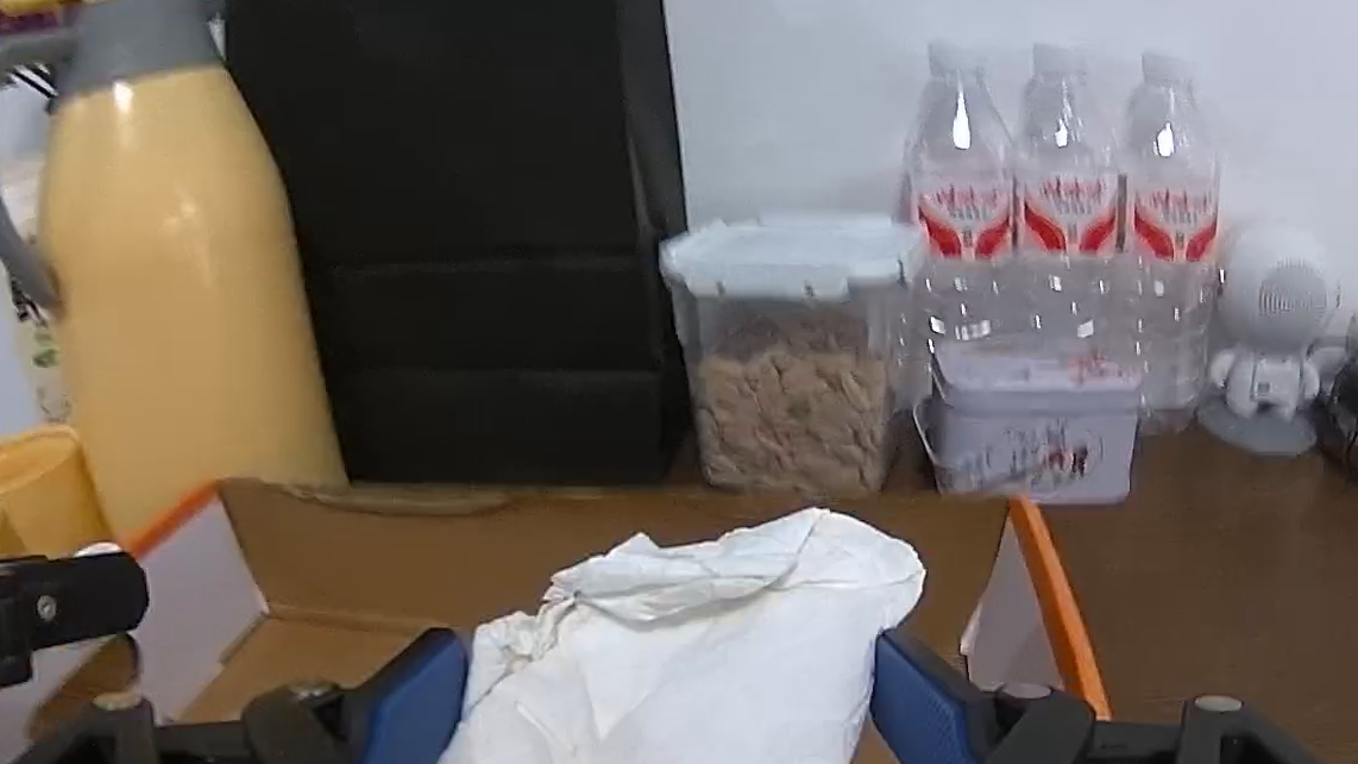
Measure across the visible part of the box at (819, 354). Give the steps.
Actual size ≈ 11.0 cm
Edges: (684, 354), (905, 354)
Apparent size = 905 − 684 = 221 px
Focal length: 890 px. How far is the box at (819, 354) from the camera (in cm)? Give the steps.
Distance = focal length × actual size / apparent size = 890 × 11.0 / 221 = 44.3 cm
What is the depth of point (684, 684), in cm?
13.4
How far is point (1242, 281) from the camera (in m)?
0.435
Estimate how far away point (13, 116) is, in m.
0.603
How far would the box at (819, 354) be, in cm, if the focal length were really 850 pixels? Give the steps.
Distance = focal length × actual size / apparent size = 850 × 11.0 / 221 = 42.3 cm
